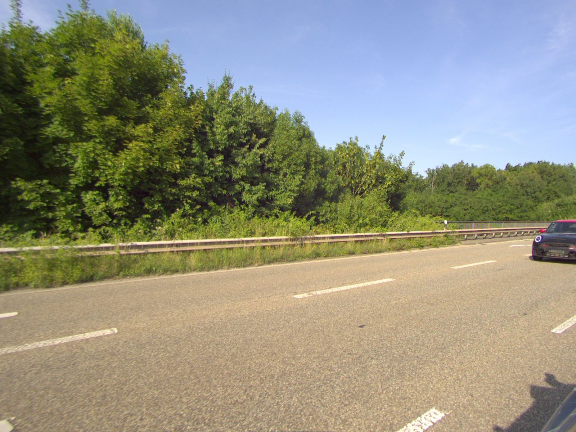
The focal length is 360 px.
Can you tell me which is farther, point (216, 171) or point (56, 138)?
point (216, 171)

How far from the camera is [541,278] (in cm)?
828

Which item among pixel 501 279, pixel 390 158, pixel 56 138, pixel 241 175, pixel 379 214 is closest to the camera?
pixel 501 279

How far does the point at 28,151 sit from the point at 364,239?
11751 mm

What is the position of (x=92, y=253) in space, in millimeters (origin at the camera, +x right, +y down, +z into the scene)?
(-4523, 828, 8435)

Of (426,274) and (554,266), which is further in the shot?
(554,266)

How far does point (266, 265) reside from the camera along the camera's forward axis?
10.3 metres

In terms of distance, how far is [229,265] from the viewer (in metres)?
9.95

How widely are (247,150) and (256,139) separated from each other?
0.61 meters

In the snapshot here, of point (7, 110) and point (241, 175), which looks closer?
point (7, 110)

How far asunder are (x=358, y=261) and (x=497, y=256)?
556 centimetres

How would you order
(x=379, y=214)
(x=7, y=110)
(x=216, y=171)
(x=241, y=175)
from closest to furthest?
(x=7, y=110) < (x=241, y=175) < (x=216, y=171) < (x=379, y=214)

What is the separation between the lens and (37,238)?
30.2 ft

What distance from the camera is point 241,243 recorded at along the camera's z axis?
36.0 feet

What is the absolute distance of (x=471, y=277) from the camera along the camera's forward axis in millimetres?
8469

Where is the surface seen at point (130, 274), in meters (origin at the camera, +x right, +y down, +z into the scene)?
(-3.66, 1.30, 8.44)

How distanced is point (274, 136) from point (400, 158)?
1144 cm

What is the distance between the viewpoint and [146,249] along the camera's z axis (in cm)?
926

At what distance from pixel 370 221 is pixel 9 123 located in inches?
505

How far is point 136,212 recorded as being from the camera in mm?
12407

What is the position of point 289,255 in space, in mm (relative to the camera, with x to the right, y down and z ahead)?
(73, 1224, 11453)

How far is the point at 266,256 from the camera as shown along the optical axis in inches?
425

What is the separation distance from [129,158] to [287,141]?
6599mm
